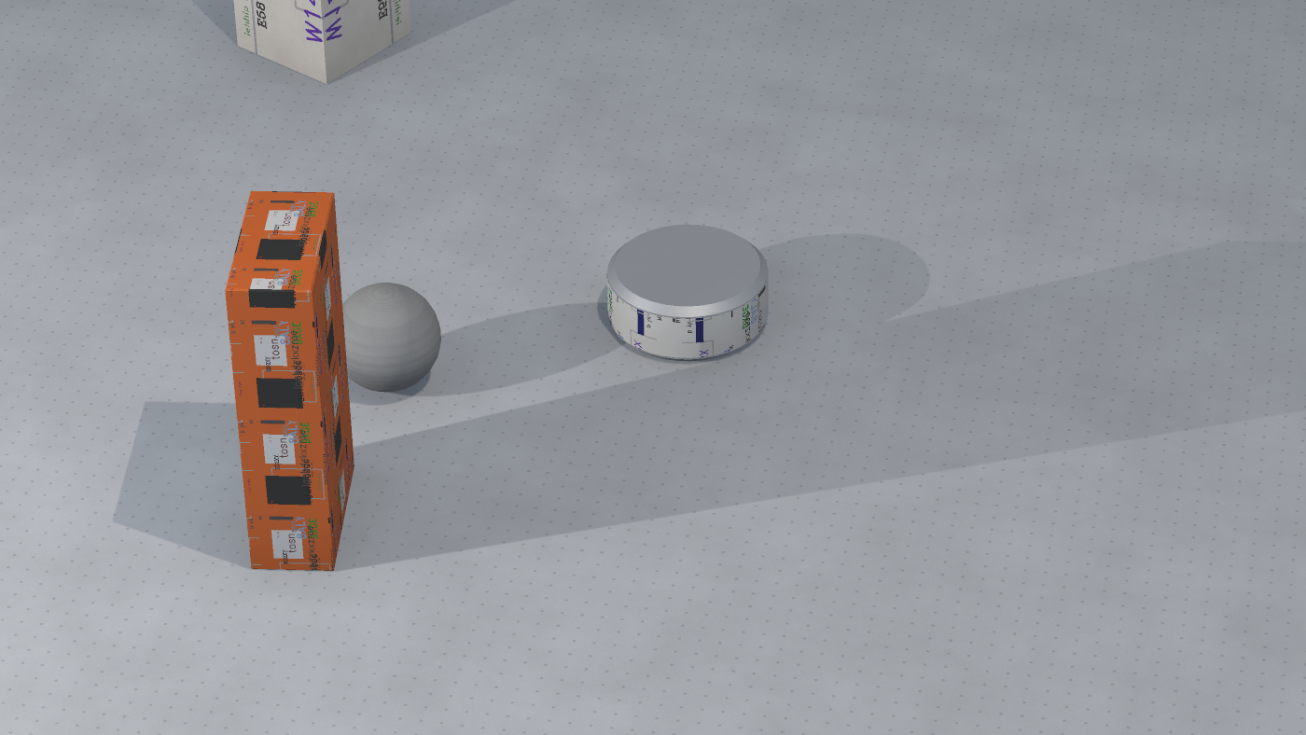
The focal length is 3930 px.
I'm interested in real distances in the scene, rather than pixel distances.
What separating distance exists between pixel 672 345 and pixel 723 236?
3.03 inches

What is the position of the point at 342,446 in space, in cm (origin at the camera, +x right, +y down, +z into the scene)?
(-15.3, 3.9, 194.1)

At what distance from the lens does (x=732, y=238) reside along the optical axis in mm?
2089

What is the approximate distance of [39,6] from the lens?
2367 mm

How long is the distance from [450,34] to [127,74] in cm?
19.2

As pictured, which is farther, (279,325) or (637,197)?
(637,197)

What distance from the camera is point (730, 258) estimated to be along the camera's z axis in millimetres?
2073

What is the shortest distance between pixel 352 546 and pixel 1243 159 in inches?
23.25

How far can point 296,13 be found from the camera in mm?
2274

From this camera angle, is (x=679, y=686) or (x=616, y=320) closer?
(x=679, y=686)

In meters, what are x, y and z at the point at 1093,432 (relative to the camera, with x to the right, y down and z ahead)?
(0.225, 0.033, 2.002)

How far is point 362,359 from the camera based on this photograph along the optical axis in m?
2.007

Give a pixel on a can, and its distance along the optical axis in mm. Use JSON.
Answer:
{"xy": [687, 292], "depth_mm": 2048}

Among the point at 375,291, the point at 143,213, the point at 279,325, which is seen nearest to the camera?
the point at 279,325

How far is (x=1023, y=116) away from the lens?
7.380 ft

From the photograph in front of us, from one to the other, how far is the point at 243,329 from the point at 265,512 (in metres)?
0.108

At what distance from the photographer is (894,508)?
195.3 cm

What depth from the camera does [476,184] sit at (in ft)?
7.217
